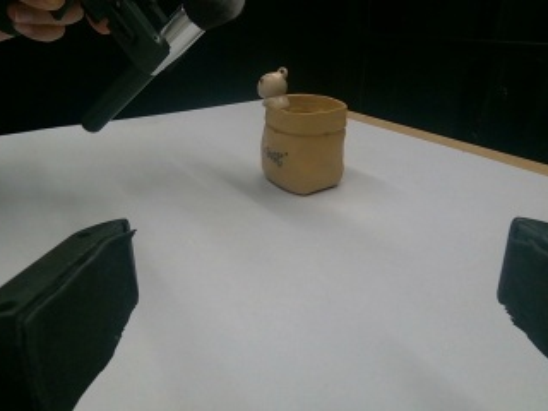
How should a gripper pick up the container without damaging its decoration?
It should grip the container gently around the sides of its body and avoid the little figure on the rim.
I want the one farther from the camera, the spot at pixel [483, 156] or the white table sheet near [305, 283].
The spot at pixel [483, 156]
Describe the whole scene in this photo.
A yellowish, sack-shaped container with a small animal figure on its rim stands on a white tabletop. At the upper left, a hand holds a dark device near what looks like a brush with a silver band. Dark gripper jaws show at both sides, and the background is black.
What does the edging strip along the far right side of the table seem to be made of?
It seems to be made of wood, or something with a light wood color.
